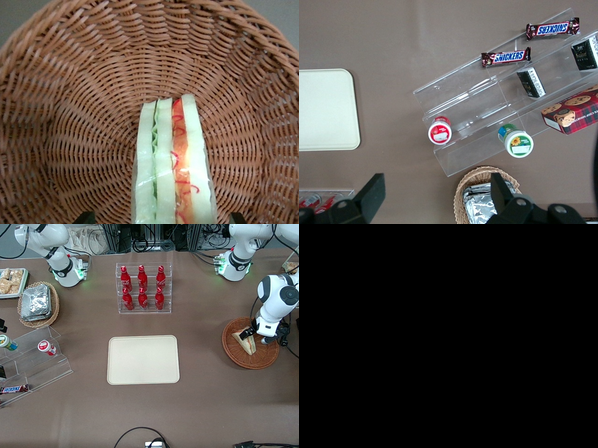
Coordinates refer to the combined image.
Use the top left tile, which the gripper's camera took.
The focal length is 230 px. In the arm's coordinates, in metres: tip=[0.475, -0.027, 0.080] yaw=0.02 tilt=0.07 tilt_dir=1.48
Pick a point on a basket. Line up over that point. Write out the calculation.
Basket: pixel (67, 117)
Going straight down, the gripper lands at: (164, 217)
Gap right in the image ≈ -0.097 m
Gap up in the image ≈ 0.074 m
Image right, in the arm's axes = (cos(yaw), sin(yaw)) = (cos(0.02), sin(0.02)) = (1.000, 0.020)
Image up, in the arm's axes = (-sin(yaw), cos(yaw)) = (-0.020, 1.000)
Move = gap right · image right + gap up · image up = -0.097 · (1.000, 0.020) + 0.074 · (-0.020, 1.000) = (-0.098, 0.072) m
Target = tip + move = (0.475, -0.027) + (-0.098, 0.072) = (0.377, 0.045) m
Distance to move = √((-0.098)² + 0.072²) = 0.122 m
Lined up before the move (within 0.02 m)? 0.122 ≥ 0.02, so no
